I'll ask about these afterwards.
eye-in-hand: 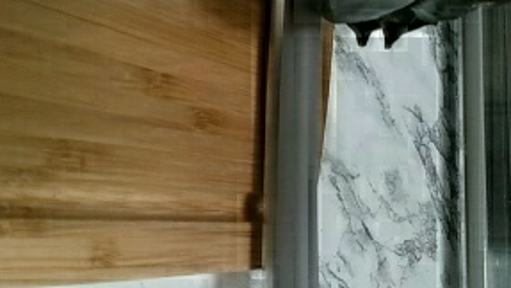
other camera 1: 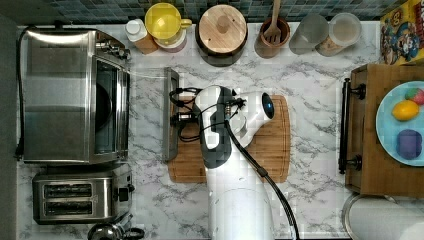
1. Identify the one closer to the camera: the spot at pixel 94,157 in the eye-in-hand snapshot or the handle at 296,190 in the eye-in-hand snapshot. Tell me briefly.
The spot at pixel 94,157 in the eye-in-hand snapshot is in front.
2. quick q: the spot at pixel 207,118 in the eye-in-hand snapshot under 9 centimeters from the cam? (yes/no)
no
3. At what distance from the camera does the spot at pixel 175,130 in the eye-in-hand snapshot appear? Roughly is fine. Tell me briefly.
Estimated at 15 centimeters.
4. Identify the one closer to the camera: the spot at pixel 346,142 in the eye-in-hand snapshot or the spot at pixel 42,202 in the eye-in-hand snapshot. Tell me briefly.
Closer: the spot at pixel 42,202 in the eye-in-hand snapshot
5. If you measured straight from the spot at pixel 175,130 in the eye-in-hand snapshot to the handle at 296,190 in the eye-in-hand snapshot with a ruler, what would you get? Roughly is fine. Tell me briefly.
~4 centimeters
